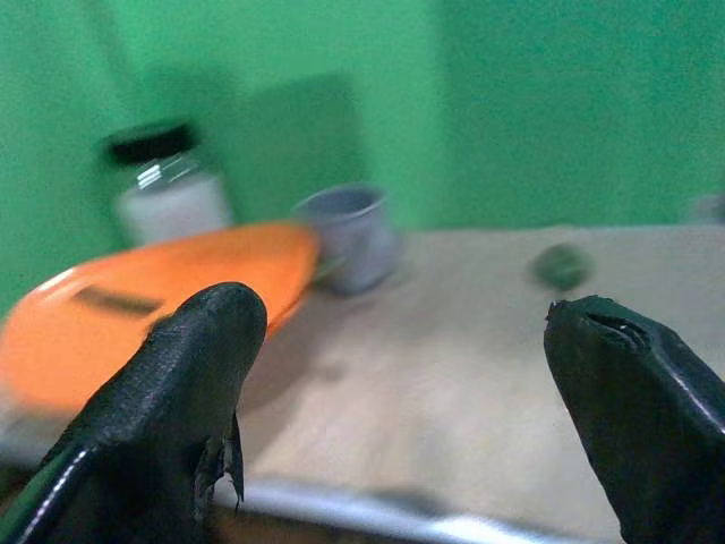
Prompt: Depth to point [295, 495], please. In inches, please. Digits only.
Response: 9.7

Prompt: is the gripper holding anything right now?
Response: no, there's nothing between its two black fingers.

Prompt: Range to the spot @ [146, 295]? In inches, please. Digits only.
Response: 14.0

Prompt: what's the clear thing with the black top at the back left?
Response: it looks like a jar with a black lid.

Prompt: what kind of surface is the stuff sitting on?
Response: it's a pale, beige tabletop.

